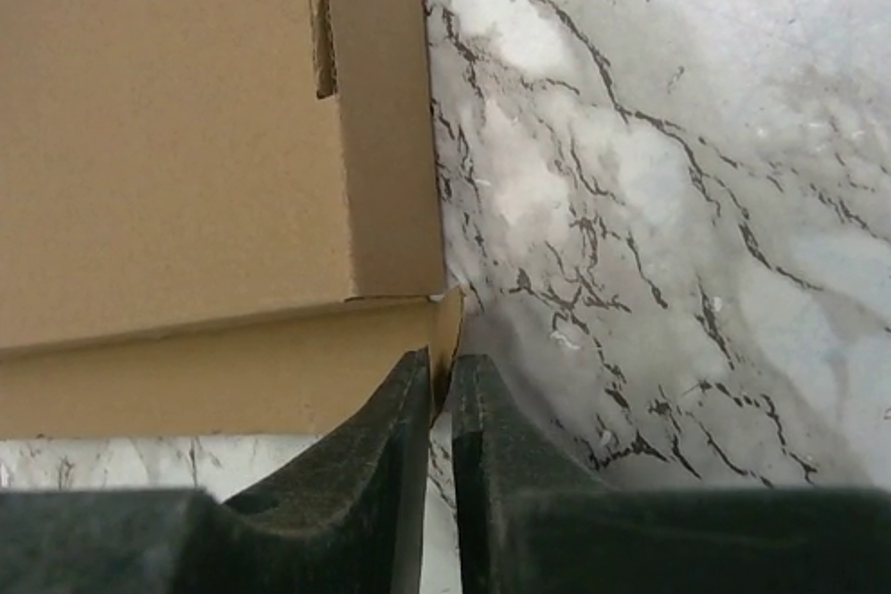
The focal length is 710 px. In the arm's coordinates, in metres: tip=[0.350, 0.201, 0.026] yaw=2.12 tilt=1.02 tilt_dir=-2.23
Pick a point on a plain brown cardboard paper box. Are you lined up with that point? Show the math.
Plain brown cardboard paper box: pixel (130, 168)
Where the gripper would land if lowered straight down: (471, 361)
Error right in the picture ≈ -0.076 m
Error up in the picture ≈ 0.045 m
Picture right, in the arm's axes = (cos(yaw), sin(yaw)) = (cos(2.12), sin(2.12)) = (-0.522, 0.853)
Picture up, in the arm's axes = (-sin(yaw), cos(yaw)) = (-0.853, -0.522)
Move = error right * picture right + error up * picture up = -0.076 * (-0.522, 0.853) + 0.045 * (-0.853, -0.522) = (0.001, -0.088) m
Target = tip + move = (0.350, 0.201) + (0.001, -0.088) = (0.351, 0.113) m
Distance to move = sqrt(0.001^2 + (-0.088)^2) = 0.088 m
Lined up (within 0.02 m)? 0.088 >= 0.02, so no
